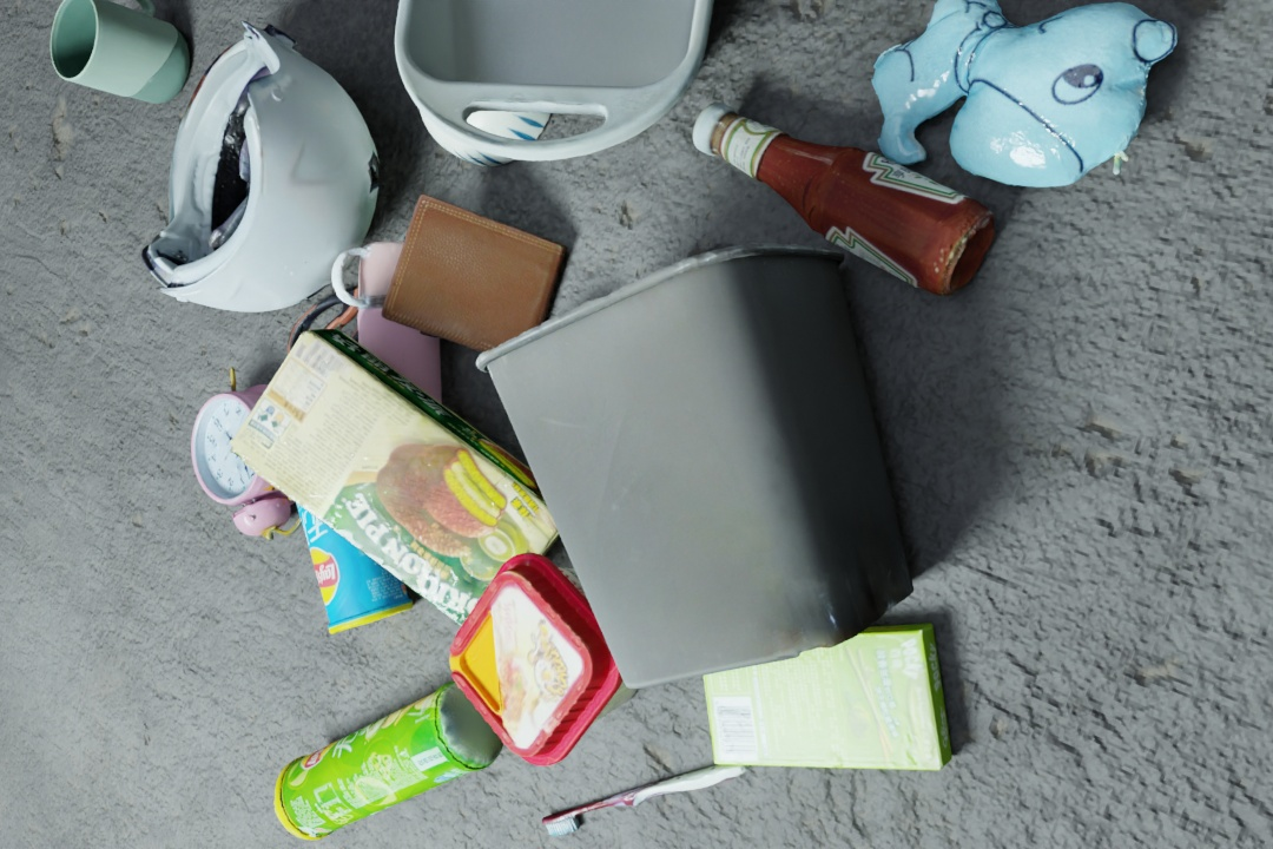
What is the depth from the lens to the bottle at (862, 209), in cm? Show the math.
Opposite edges: (697, 120), (983, 263)
Real size across the view ~ 20.1 cm
Size in pixels = sqrt((983 - 697)**2 + (263 - 120)**2) = 320 px
Focal length ~ 1080 px
Depth = focal length * real size / size in pixels = 1080 * 20.1 / 320 = 67.8 cm
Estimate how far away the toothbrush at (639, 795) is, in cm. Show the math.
Opposite edges: (544, 828), (744, 768)
Real size across the view ~ 15.1 cm
Size in pixels = sqrt((744 - 544)**2 + (828 - 768)**2) = 209 px
Depth = focal length * real size / size in pixels = 1080 * 15.1 / 209 = 78.0 cm
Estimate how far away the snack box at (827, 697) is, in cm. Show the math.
Opposite edges: (708, 724), (943, 694)
Real size across the view ~ 15.3 cm
Size in pixels = sqrt((943 - 708)**2 + (724 - 694)**2) = 237 px
Depth = focal length * real size / size in pixels = 1080 * 15.3 / 237 = 69.7 cm
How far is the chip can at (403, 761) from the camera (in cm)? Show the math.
Opposite edges: (278, 819), (482, 717)
Real size across the view ~ 18.6 cm
Size in pixels = sqrt((482 - 278)**2 + (819 - 717)**2) = 228 px
Depth = focal length * real size / size in pixels = 1080 * 18.6 / 228 = 88.1 cm
